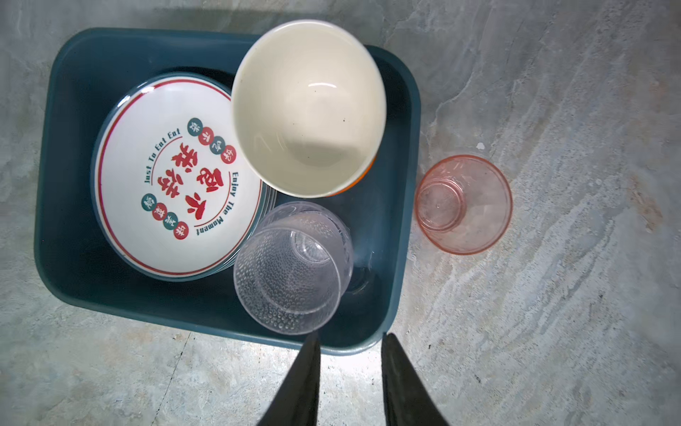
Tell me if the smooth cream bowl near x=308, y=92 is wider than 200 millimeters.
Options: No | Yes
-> No
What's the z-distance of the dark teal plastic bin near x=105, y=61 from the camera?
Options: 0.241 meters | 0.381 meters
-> 0.241 meters
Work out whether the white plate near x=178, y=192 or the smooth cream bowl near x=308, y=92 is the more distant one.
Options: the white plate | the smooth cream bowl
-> the white plate
